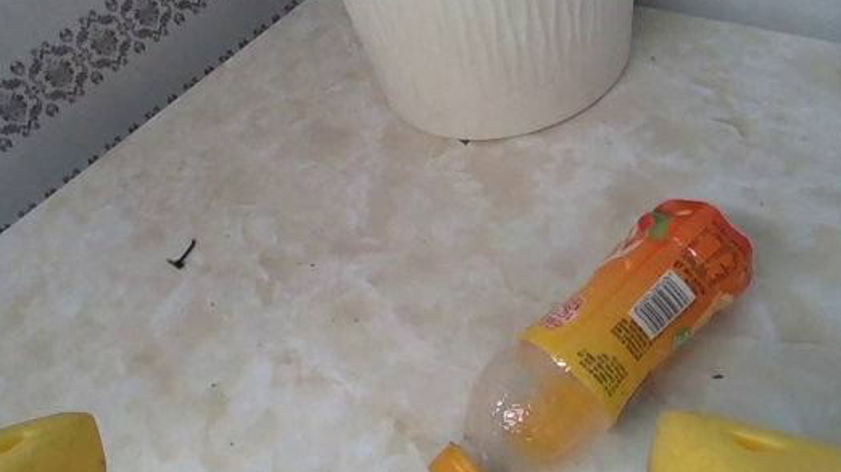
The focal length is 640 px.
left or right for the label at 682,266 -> right
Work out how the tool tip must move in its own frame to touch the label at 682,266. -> 15.8 cm to the right; 9.5 cm down; 20.6 cm forward
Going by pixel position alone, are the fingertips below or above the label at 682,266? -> below
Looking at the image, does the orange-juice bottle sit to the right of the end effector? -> yes
